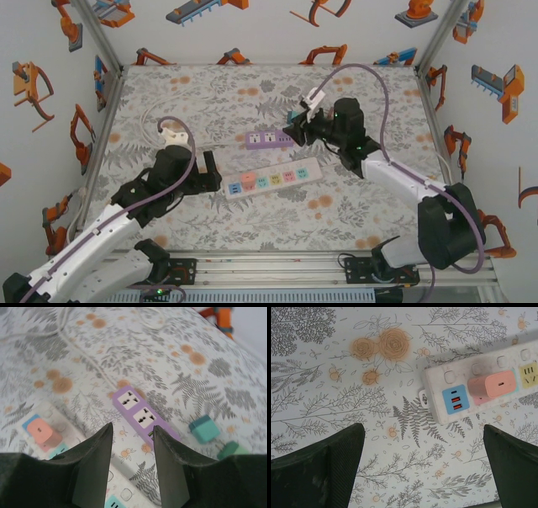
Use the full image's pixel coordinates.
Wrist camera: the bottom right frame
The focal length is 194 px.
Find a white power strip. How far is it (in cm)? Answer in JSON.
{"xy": [435, 390], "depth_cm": 25.5}
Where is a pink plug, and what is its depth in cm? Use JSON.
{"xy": [492, 385], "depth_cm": 22.8}
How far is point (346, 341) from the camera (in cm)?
25.3
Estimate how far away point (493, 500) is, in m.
0.322
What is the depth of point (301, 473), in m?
0.074
